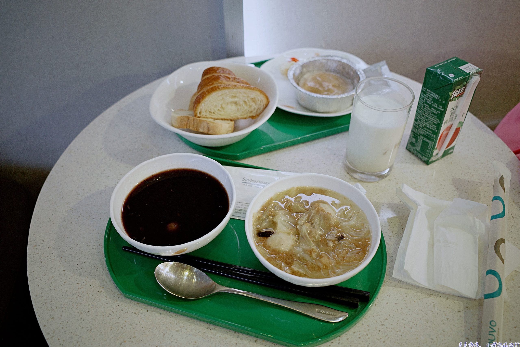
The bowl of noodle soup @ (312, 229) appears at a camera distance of three hundred eighty-four millimetres.
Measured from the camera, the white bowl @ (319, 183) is four hundred twenty-three millimetres away.
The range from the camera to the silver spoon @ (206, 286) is three hundred seventy-six millimetres.
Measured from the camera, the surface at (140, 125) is five hundred seventy-one millimetres away.
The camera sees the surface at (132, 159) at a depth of five hundred twenty millimetres.
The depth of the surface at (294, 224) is three hundred ninety-four millimetres.
